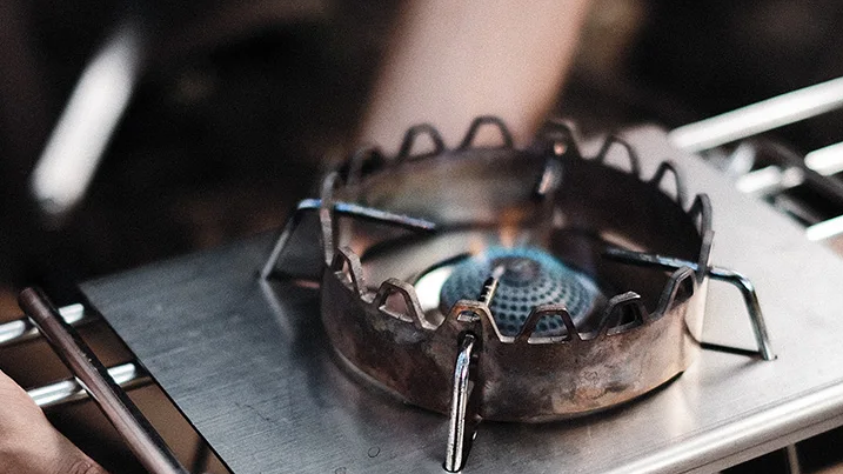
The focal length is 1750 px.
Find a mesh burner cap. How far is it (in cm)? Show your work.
Pixel: (522, 287)
Edges: (447, 278), (600, 299)
Apparent size = sqrt((600 - 447)**2 + (299 - 278)**2) = 154 px
Physical size ~ 4.2 cm
Depth = focal length * physical size / apparent size = 1750 * 4.2 / 154 = 47.7 cm
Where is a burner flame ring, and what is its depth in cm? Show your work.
Pixel: (550, 331)
Edges: (325, 274), (702, 278)
Apparent size = sqrt((702 - 325)**2 + (278 - 274)**2) = 377 px
Physical size ~ 9.9 cm
Depth = focal length * physical size / apparent size = 1750 * 9.9 / 377 = 46.0 cm
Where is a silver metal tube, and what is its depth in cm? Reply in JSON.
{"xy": [152, 449], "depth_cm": 41.6}
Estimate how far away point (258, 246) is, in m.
0.510
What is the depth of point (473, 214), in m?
0.515
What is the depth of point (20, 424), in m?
0.424
